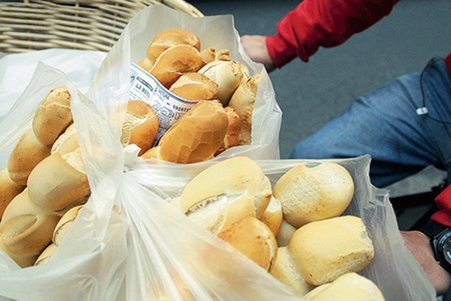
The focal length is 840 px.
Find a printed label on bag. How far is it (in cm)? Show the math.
Pixel: (157, 98)
Edges: (130, 67), (177, 119)
Apparent size = sqrt((177 - 130)**2 + (119 - 67)**2) = 70 px
Real size ~ 9.6 cm
Depth = focal length * real size / apparent size = 840 * 9.6 / 70 = 115.2 cm
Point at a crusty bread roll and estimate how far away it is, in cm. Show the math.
Pixel: (225, 194)
Edges: (181, 211), (268, 179)
Apparent size = sqrt((268 - 181)**2 + (211 - 179)**2) = 93 px
Real size ~ 10.9 cm
Depth = focal length * real size / apparent size = 840 * 10.9 / 93 = 98.5 cm
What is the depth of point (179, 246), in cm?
96.8
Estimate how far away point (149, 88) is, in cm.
117.9
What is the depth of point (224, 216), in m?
0.983
